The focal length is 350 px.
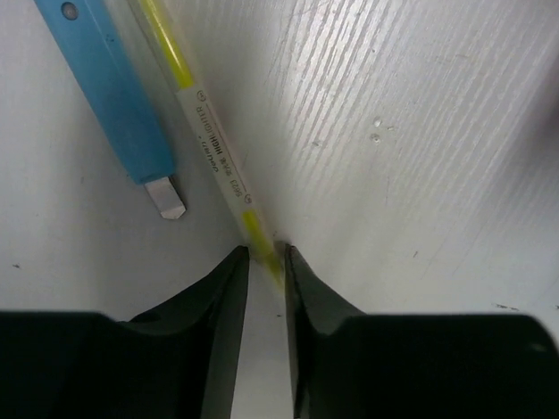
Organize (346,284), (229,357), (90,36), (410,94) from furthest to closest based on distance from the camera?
(346,284) > (410,94) > (90,36) > (229,357)

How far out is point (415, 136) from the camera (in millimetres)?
133

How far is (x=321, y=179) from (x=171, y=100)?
0.062 meters

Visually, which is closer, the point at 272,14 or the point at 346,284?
the point at 272,14

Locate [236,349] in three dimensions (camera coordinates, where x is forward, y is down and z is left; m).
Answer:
(0.096, 0.039, 0.012)

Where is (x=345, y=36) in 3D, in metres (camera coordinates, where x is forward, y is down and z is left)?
(0.118, -0.059, -0.022)

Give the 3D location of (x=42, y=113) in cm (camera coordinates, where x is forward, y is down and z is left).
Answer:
(12.2, -3.4, 8.3)

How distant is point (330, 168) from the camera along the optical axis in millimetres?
136

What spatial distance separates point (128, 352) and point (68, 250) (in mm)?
127

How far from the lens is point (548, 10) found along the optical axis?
0.120 m

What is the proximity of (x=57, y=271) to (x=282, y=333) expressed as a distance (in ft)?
0.336

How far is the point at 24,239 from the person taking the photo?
0.139 m

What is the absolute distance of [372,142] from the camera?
0.133 meters

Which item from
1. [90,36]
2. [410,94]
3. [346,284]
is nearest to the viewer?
[90,36]

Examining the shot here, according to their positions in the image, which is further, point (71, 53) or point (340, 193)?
point (340, 193)

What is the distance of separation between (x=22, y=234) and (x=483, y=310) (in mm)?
209

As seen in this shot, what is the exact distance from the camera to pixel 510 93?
129 mm

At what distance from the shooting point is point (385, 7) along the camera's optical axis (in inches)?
4.57

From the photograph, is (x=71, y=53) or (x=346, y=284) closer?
(x=71, y=53)

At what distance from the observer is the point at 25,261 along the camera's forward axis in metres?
0.143

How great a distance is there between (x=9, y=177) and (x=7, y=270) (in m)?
0.042

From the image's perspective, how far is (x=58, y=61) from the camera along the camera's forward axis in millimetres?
116

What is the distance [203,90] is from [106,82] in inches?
1.21
